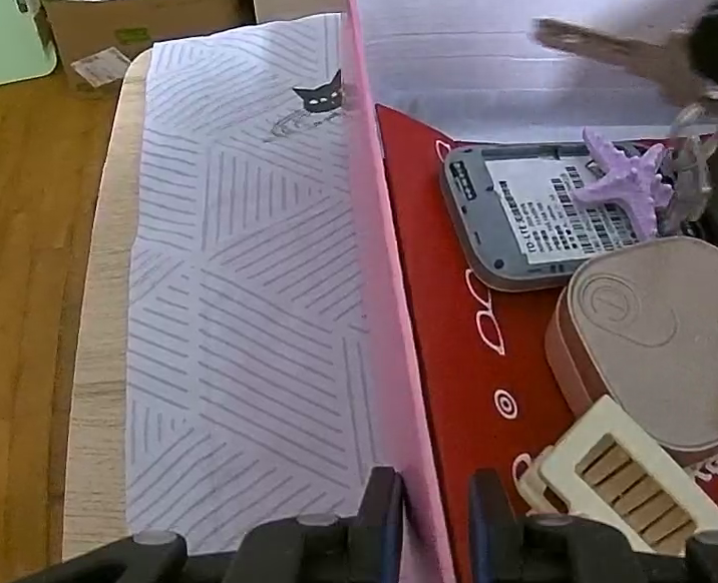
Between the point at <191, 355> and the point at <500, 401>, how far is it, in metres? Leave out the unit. 0.115
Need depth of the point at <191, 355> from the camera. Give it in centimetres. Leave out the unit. 27.2
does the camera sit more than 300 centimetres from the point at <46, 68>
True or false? False.
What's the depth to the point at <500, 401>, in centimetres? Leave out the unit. 22.9
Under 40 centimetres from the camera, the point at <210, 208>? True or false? True.
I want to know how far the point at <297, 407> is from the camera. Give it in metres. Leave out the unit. 0.259
